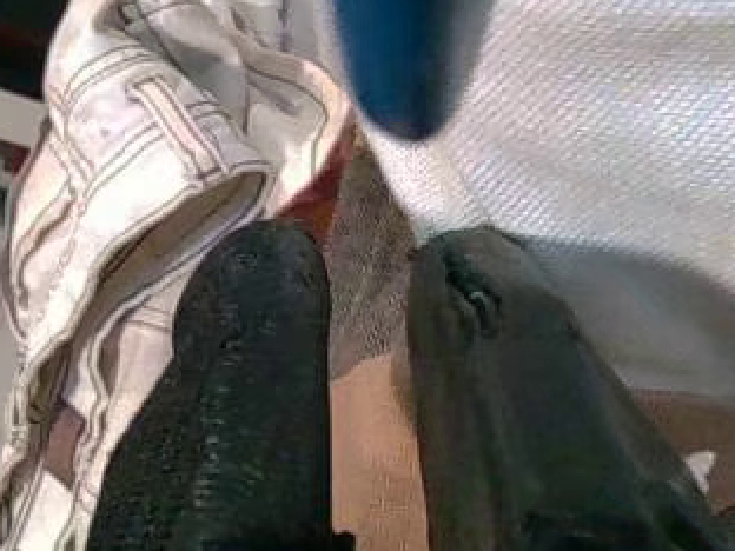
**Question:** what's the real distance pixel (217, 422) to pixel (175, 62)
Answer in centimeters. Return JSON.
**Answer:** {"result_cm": 37.5}

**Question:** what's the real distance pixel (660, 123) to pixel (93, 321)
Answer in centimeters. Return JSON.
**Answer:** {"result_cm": 34.7}

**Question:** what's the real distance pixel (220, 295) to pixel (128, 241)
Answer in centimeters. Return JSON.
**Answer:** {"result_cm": 29.4}

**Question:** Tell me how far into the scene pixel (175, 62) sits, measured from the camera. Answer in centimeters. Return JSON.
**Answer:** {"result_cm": 41.9}

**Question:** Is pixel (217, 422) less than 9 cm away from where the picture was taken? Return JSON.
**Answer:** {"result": true}

